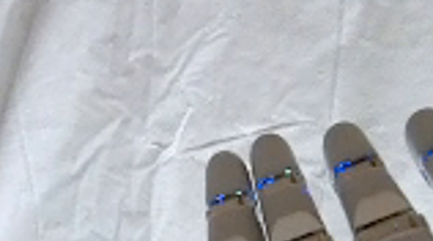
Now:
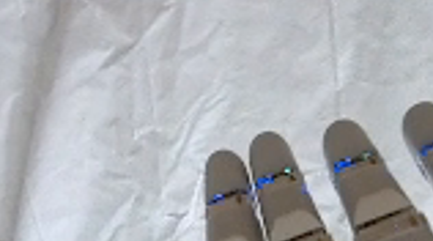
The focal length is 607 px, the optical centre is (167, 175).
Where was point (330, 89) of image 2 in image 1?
[332, 42]
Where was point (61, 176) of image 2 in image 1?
[51, 86]
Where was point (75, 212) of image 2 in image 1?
[60, 124]
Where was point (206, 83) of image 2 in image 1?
[210, 15]
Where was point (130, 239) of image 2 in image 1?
[111, 161]
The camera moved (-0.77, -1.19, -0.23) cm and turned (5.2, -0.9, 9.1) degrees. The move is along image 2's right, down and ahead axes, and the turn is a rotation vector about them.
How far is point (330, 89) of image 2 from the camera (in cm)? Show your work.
In image 1: (332, 42)
Lens distortion: small, but non-square pixels can throw off triangulation
Estimated depth ≈ 60.0 cm
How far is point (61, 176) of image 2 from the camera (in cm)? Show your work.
In image 1: (51, 86)
Lens distortion: small, but non-square pixels can throw off triangulation
Estimated depth ≈ 78.0 cm
